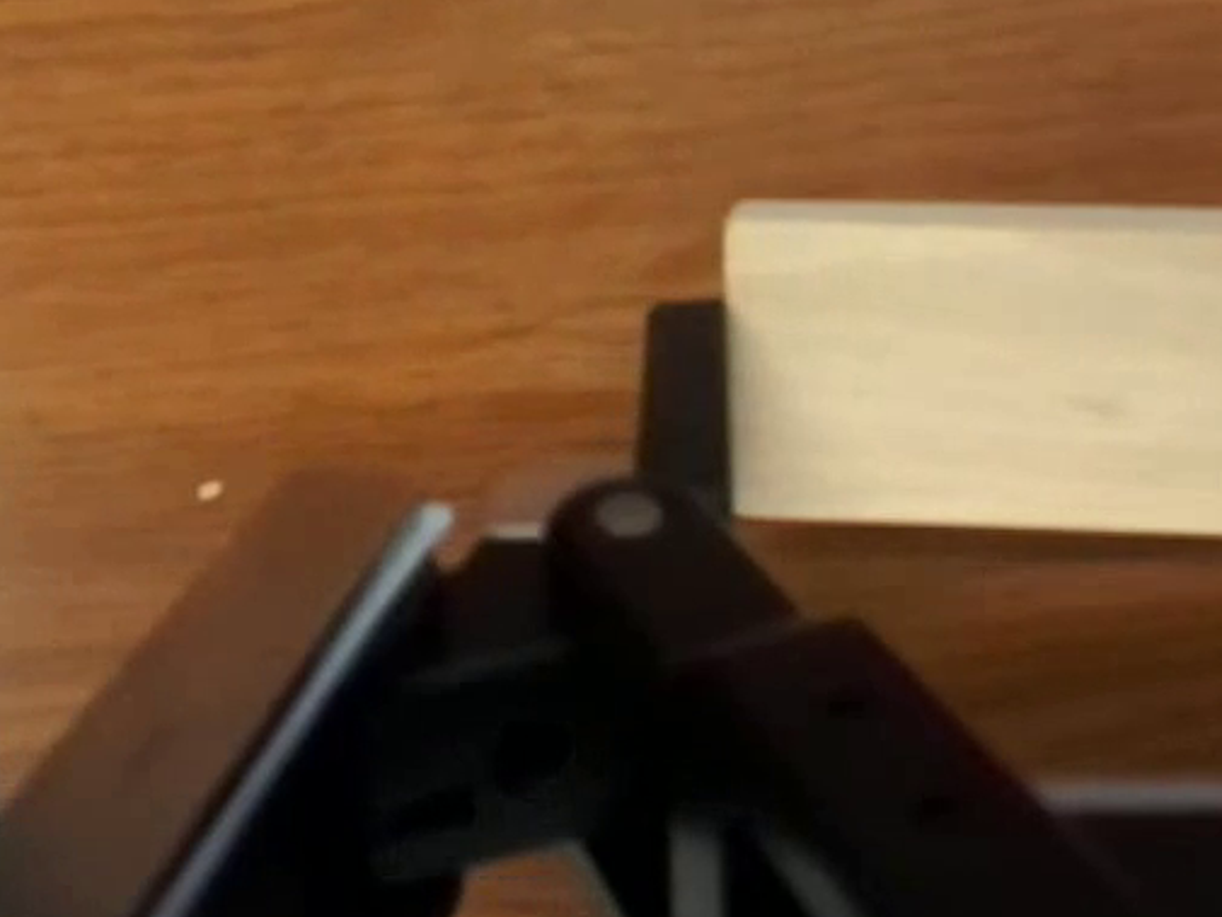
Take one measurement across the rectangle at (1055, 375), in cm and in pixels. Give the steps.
Actual span: about 3.2 cm
Endpoints: (1053, 531), (1059, 207)
Apparent span = sqrt((1059 - 1053)^2 + (531 - 207)^2) = 324 px
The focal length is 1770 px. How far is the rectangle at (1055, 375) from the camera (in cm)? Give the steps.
Depth = focal length * actual span / apparent span = 1770 * 3.2 / 324 = 17.5 cm
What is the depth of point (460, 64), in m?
0.201
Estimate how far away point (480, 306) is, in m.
0.202
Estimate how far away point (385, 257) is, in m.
0.203
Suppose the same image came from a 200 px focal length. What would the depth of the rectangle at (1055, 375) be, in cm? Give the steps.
Depth = focal length * actual span / apparent span = 200 * 3.2 / 324 = 2.0 cm
